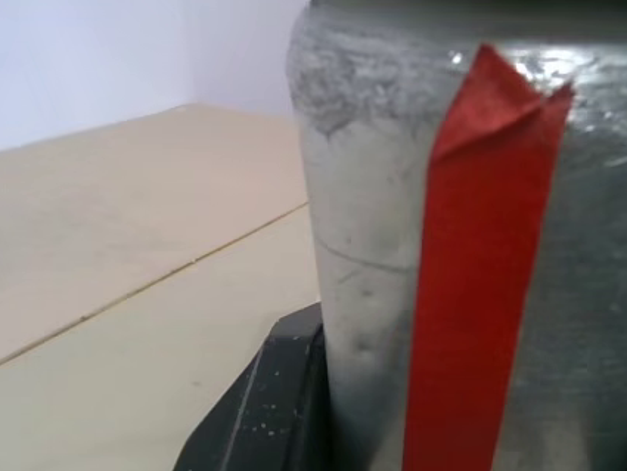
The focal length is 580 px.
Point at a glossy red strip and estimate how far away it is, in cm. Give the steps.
Position in the image: (480, 361)
Edge pixels: (413, 330), (514, 351)
Size in pixels = √((514 - 413)² + (351 - 330)²) = 103 px
True size ≈ 1.0 cm
Depth = focal length · true size / size in pixels = 580 · 1.0 / 103 = 5.6 cm
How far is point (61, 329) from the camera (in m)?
0.315
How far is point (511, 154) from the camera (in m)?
0.054
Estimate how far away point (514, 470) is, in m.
0.064
